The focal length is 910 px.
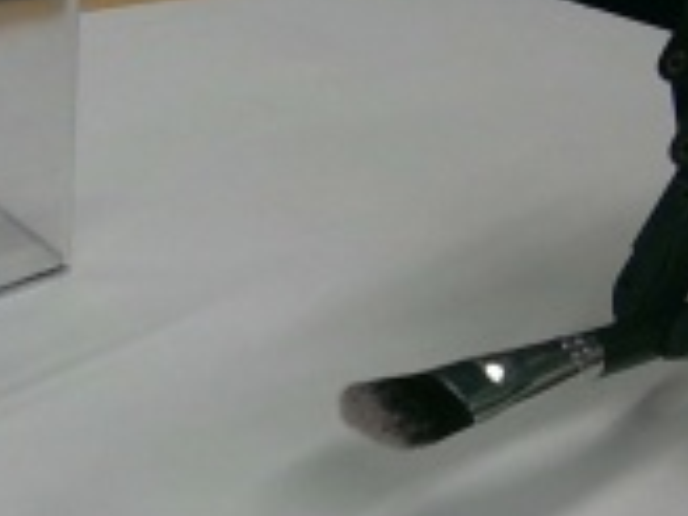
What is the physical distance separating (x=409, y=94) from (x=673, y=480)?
26.0cm

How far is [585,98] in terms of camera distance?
0.486 m

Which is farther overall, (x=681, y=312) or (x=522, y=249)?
(x=522, y=249)

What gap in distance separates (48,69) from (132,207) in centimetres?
8.5

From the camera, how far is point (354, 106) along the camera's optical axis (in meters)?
0.423

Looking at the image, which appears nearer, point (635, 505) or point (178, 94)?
point (635, 505)

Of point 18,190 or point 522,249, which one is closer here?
point 18,190

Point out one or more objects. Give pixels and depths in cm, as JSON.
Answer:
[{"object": "brush", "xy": [480, 388], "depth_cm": 19.6}]

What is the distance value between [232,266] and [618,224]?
15.7 centimetres

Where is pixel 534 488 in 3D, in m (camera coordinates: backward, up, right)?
(-0.219, -0.055, 0.044)

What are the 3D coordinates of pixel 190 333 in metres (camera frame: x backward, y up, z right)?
(-0.249, -0.021, -0.043)

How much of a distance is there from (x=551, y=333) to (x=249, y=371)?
97mm

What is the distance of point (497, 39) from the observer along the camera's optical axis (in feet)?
1.820

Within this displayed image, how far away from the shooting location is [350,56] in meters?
0.487

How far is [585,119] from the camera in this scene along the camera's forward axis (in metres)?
0.457

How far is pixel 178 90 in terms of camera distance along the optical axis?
40.6cm

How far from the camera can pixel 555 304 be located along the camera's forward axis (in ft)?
0.977

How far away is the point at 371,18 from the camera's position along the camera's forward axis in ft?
1.832
